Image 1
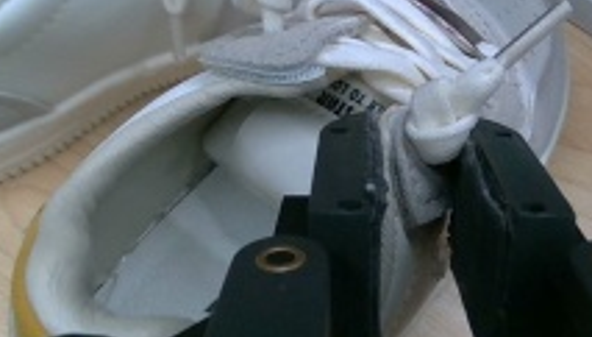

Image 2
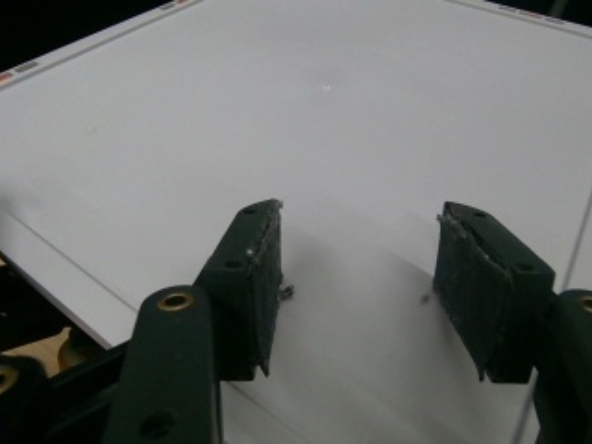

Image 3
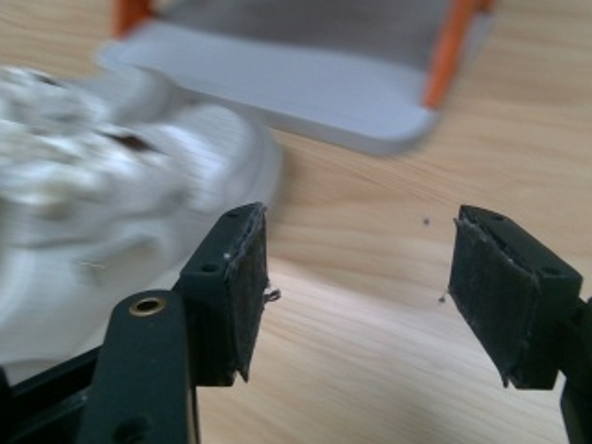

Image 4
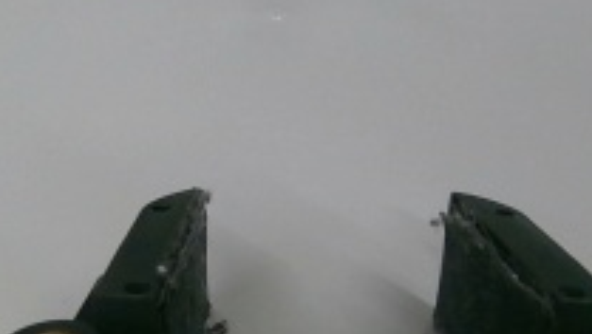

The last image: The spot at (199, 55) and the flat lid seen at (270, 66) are 2 centimetres apart.
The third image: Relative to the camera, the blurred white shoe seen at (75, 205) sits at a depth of 13 centimetres.
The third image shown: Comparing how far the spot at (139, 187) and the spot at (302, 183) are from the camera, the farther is the spot at (302, 183).
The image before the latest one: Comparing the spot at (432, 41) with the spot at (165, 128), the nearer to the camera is the spot at (165, 128).
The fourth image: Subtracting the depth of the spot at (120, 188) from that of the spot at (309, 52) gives 4 centimetres.
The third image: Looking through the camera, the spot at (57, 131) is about 16 centimetres away.
